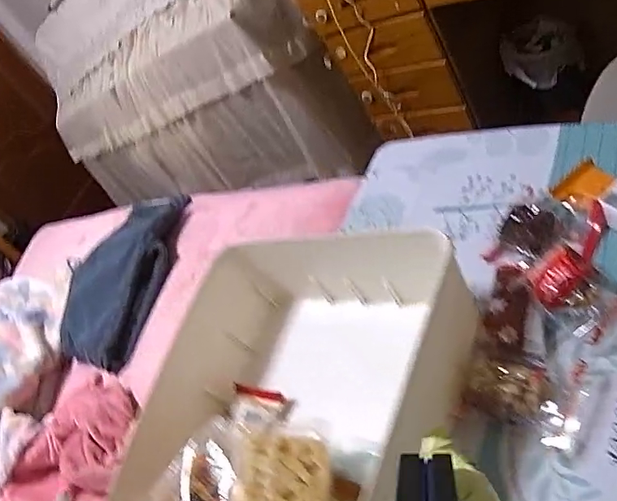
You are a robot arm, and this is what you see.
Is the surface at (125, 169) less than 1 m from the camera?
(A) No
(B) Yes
A
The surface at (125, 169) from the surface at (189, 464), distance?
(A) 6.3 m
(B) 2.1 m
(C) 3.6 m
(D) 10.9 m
B
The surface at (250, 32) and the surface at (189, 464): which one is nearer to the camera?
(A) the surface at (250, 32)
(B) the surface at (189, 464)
B
